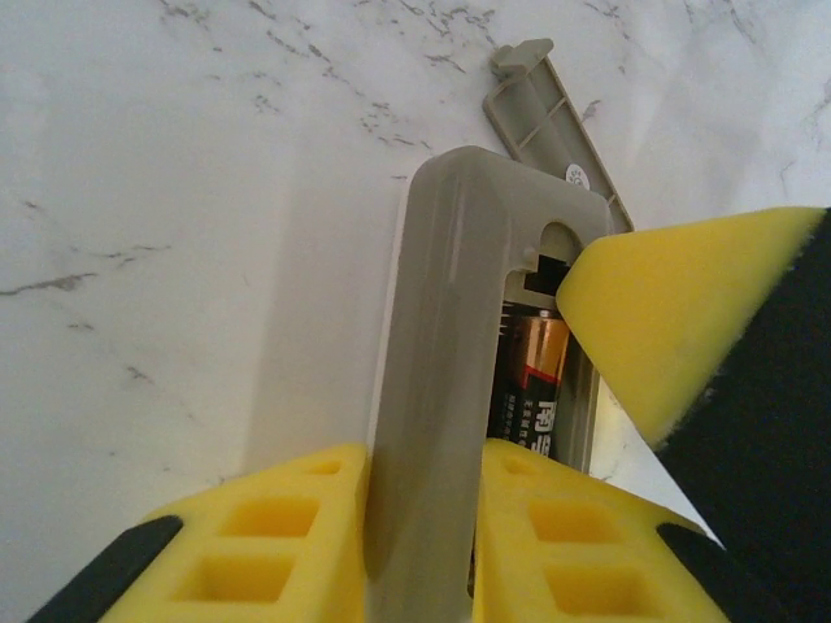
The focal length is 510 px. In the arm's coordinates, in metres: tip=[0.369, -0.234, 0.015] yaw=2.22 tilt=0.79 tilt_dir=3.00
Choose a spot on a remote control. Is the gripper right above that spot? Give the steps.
Remote control: at (448, 338)
Spot straight below the gripper: (418, 467)
Gap right in the picture: about -0.003 m
Gap up in the picture: about 0.025 m
Picture right, in the arm's axes = (cos(yaw), sin(yaw)) = (cos(2.22), sin(2.22)) = (-0.605, 0.797)
Picture up, in the arm's axes = (-sin(yaw), cos(yaw)) = (-0.797, -0.605)
Move = gap right * picture right + gap up * picture up = -0.003 * (-0.605, 0.797) + 0.025 * (-0.797, -0.605) = (-0.018, -0.018) m
New position = tip + move = (0.369, -0.234) + (-0.018, -0.018) = (0.351, -0.252) m
Distance to move = sqrt((-0.018)^2 + (-0.018)^2) = 0.025 m
Lined up (within 0.02 m)? 0.025 >= 0.02, so no
